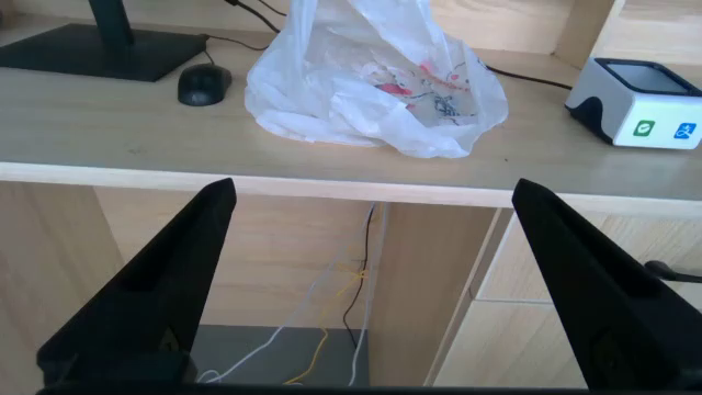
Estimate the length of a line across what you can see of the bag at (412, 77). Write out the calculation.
Physical size ≈ 29.2 cm
Opposite edges: (262, 55), (501, 90)
Apparent size = √((501 − 262)² + (90 − 55)²) = 242 px
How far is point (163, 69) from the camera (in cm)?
47.8
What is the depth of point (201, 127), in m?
0.373
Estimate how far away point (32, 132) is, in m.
0.339
